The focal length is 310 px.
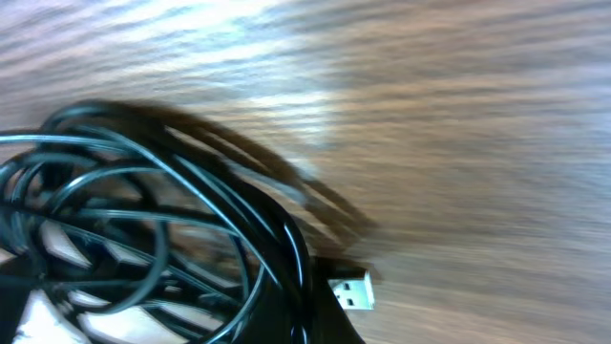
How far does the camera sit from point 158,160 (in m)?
0.08

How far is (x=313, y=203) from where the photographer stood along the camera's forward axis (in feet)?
0.27

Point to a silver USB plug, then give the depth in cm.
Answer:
(355, 290), 9.7 cm

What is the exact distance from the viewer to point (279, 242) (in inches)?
3.28

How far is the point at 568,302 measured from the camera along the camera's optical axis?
0.247ft

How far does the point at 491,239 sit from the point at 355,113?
0.04 metres

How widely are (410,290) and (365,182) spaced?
1.77 inches

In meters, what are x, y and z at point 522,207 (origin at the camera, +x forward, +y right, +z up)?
(0.062, 0.044, -0.007)

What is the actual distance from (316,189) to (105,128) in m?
0.06

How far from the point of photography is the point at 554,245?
65mm

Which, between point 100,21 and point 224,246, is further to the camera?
point 224,246

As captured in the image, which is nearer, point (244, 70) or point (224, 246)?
point (244, 70)

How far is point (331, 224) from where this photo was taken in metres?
0.09

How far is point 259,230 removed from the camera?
8.1 centimetres

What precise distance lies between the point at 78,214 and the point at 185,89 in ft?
0.26

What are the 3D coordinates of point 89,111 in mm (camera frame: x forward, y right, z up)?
(83, -58, 16)

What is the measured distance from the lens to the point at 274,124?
6.8cm

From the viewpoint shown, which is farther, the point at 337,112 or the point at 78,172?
the point at 78,172
